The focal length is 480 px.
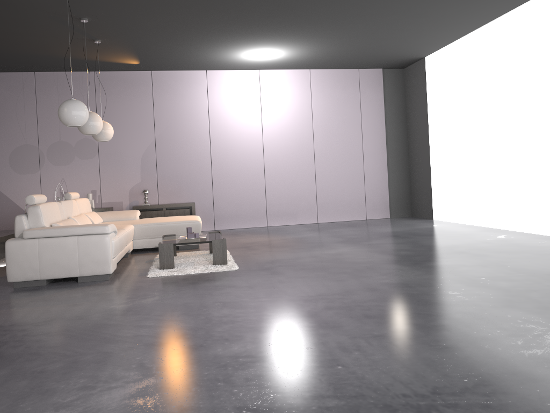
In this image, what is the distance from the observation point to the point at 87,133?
5.84 metres

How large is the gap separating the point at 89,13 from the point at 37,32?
42.4 inches

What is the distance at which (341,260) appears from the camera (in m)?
4.98

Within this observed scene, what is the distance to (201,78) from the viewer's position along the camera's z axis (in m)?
8.89

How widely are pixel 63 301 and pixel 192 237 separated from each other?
1.69 metres

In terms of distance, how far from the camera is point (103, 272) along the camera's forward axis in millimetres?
4536

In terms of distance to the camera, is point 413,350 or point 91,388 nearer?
point 91,388

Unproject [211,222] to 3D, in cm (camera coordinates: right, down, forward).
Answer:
(-118, 74, 891)

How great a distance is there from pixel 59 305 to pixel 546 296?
351cm

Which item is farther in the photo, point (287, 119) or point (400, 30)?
point (287, 119)

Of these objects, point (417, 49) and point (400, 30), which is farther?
point (417, 49)

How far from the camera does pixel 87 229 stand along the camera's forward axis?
451 cm

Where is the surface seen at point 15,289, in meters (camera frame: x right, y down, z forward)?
(-2.39, 0.98, 4.38)

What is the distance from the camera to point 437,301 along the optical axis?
320 cm

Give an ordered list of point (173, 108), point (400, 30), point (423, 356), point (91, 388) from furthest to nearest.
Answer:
point (173, 108)
point (400, 30)
point (423, 356)
point (91, 388)

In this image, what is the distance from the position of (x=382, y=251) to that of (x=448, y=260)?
880mm

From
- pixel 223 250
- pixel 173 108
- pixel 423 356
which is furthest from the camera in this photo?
pixel 173 108

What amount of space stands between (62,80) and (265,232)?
4.49 meters

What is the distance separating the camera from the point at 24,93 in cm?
834

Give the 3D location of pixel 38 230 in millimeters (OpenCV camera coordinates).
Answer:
(-2207, 442, 4439)

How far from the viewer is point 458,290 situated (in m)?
3.49

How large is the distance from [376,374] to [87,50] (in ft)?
22.2

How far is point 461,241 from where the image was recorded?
5.87 m
